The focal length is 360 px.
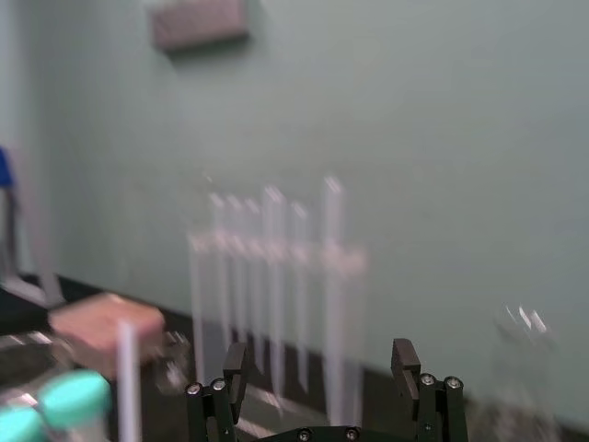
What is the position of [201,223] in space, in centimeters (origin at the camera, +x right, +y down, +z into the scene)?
(-24.0, -0.9, 89.8)

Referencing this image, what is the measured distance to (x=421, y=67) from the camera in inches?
23.23

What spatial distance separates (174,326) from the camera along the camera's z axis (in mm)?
541

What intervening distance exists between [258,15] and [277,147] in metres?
0.260

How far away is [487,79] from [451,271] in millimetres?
312

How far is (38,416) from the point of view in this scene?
0.648ft

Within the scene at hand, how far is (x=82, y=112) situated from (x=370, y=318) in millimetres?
973

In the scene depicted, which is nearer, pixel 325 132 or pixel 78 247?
pixel 325 132

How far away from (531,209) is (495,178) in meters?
0.070

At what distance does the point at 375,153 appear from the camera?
0.654 meters

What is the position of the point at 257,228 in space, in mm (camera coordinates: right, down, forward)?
(-35, 2, 310)

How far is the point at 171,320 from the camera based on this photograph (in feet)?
1.839

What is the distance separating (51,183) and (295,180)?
36.43 inches

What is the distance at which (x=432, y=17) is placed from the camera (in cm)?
56.8

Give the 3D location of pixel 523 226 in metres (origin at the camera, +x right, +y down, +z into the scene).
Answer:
(0.350, 0.000, 0.559)

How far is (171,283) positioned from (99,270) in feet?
1.079

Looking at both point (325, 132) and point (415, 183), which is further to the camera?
point (325, 132)

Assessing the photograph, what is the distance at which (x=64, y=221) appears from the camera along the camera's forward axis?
3.932ft

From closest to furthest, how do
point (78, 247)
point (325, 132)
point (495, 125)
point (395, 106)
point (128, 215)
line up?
point (495, 125)
point (395, 106)
point (325, 132)
point (128, 215)
point (78, 247)

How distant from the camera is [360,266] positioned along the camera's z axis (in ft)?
0.961

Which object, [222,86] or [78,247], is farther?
[78,247]

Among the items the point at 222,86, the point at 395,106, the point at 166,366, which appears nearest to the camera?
the point at 166,366

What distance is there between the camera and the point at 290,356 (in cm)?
46.0
